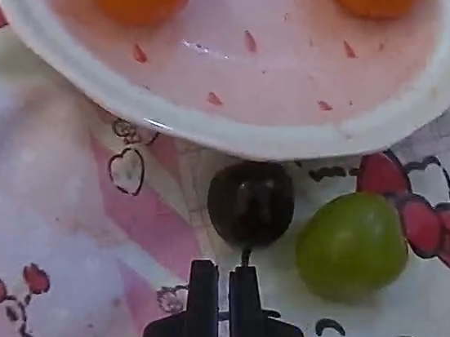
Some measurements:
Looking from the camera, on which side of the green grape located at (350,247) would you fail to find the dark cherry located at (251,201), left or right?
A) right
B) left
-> A
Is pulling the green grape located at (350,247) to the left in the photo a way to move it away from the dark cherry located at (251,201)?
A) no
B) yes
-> A
